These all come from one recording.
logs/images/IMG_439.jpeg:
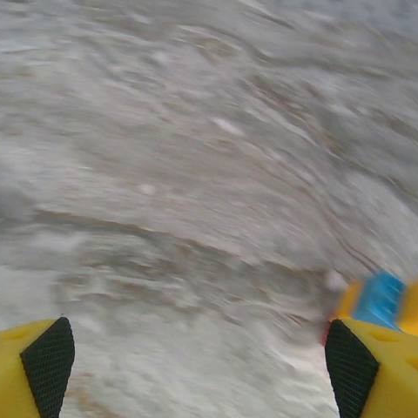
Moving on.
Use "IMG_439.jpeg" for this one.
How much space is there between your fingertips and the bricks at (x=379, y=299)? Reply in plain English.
Straight-line range from the fingertips to the bricks at (x=379, y=299): 6.1 in.
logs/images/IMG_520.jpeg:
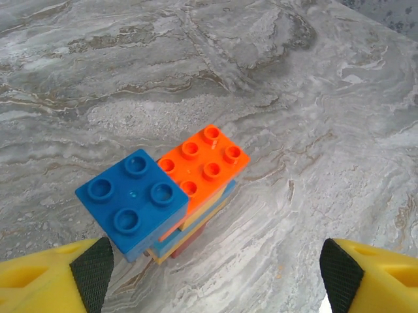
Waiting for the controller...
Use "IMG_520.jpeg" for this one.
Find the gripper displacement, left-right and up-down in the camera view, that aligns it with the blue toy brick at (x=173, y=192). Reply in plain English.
Aiming the tool tip at the blue toy brick at (x=173, y=192) without moving forward requires 0.7 in to the left and 0.6 in up.
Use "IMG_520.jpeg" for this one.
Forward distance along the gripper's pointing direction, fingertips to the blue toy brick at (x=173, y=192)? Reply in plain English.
The remaining forward travel before the fingers are even with the blue toy brick at (x=173, y=192) is 0.6 in.
